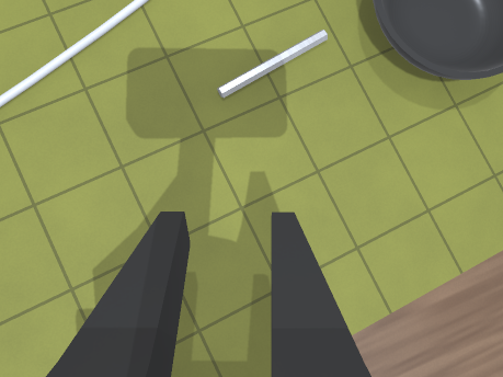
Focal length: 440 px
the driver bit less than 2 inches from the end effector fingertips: no
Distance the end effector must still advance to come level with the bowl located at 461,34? approx. 5.0 inches
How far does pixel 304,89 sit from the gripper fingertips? approx. 4.1 inches
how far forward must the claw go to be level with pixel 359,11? approx. 5.3 inches
